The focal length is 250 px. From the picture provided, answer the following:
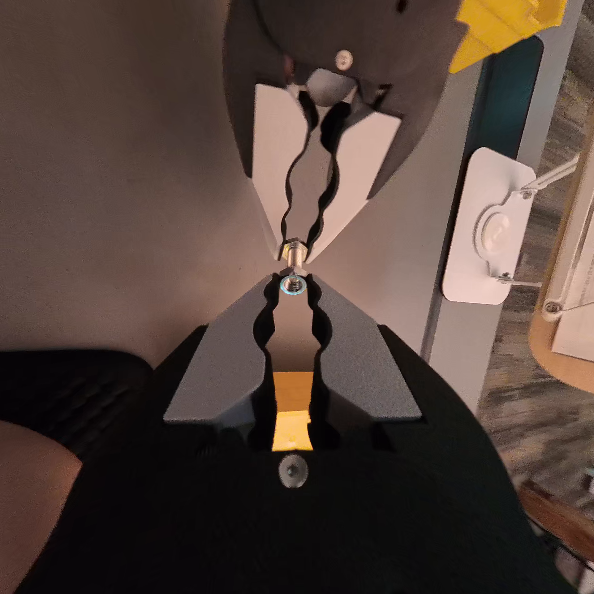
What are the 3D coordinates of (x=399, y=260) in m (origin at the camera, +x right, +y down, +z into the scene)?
(0.142, -0.050, 0.347)

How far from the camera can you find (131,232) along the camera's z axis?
22.8 cm

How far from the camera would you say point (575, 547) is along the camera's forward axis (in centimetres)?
180.1

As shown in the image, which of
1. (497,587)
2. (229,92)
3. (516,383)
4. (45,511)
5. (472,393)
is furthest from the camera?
(516,383)

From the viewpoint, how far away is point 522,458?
209.4 cm

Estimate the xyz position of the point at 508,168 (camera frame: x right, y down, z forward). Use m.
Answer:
(0.326, -0.198, 0.385)

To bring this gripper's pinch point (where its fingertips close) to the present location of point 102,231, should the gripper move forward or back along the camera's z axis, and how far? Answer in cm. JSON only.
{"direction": "forward", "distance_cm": 6.7}

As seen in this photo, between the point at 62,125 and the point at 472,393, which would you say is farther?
the point at 472,393

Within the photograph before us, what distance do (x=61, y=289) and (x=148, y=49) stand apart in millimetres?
216

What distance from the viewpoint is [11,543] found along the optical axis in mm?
162

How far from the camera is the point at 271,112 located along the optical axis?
11.2cm

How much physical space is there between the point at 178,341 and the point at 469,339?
458 mm

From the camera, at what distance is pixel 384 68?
0.323ft

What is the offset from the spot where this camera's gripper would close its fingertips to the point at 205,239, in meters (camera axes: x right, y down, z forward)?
(-0.091, -0.045, 0.099)

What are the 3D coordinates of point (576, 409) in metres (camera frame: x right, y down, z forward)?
(2.598, 1.044, 2.319)

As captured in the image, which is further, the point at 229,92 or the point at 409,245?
the point at 409,245

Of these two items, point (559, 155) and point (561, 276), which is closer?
point (561, 276)

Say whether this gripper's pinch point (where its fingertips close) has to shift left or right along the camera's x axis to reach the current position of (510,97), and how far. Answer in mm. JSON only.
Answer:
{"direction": "right", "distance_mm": 313}

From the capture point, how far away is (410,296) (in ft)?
1.200

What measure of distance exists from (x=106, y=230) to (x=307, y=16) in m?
0.221

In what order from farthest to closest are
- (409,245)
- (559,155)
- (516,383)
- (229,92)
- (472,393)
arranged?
1. (516,383)
2. (559,155)
3. (472,393)
4. (409,245)
5. (229,92)

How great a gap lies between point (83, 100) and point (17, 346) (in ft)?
0.695

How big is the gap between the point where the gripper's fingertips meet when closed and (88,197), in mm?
199

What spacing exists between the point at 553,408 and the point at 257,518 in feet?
10.440

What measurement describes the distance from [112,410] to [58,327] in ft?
0.292

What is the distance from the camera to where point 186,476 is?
0.162ft

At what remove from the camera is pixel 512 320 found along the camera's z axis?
1.699 m
